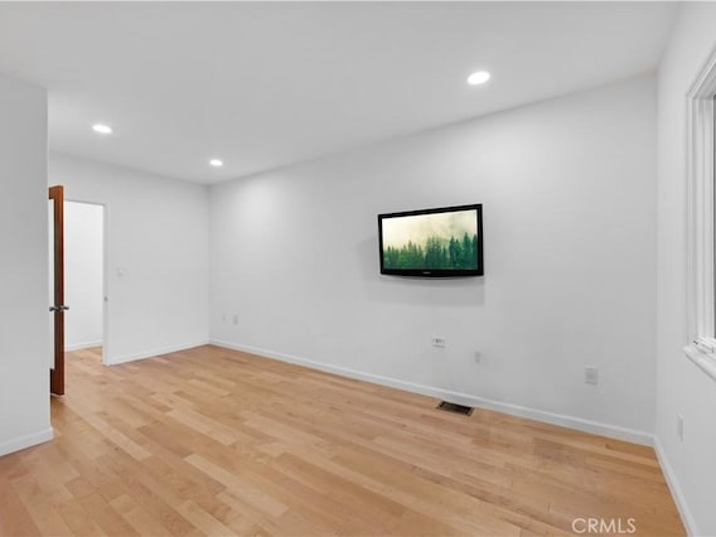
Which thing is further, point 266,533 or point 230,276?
point 230,276

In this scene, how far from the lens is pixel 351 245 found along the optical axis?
409cm

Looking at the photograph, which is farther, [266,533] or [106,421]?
[106,421]

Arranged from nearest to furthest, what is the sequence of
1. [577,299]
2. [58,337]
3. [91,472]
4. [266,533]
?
1. [266,533]
2. [91,472]
3. [577,299]
4. [58,337]

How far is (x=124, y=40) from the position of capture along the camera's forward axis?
2033mm

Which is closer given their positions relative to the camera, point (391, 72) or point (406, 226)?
point (391, 72)

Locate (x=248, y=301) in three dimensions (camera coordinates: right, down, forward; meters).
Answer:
(-1.67, 0.51, 5.19)

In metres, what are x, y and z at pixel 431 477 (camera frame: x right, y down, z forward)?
(0.45, 1.29, 2.17)

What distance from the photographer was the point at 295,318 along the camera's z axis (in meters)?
4.62

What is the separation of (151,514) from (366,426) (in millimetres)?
1574

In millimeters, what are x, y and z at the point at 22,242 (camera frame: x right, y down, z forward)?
(-2477, -190, 2434)

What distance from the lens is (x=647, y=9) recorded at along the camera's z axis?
1.93 meters

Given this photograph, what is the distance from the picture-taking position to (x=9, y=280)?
2374mm

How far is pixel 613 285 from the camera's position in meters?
2.68

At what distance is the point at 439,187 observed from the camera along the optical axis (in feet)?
11.4

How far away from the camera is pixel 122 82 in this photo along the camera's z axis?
2.49 metres

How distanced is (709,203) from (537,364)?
166 centimetres

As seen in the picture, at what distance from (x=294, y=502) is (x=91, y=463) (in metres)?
1.47

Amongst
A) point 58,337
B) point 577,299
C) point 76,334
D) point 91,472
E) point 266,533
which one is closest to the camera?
point 266,533

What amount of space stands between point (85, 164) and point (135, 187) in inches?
24.7

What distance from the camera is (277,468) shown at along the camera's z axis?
2.24 metres

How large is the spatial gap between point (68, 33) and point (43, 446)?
281 centimetres

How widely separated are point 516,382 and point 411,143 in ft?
8.19
